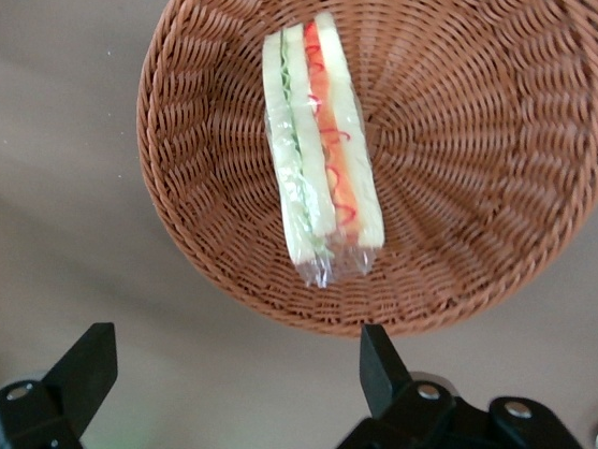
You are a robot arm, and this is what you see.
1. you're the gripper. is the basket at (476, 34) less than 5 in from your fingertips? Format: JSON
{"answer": false}
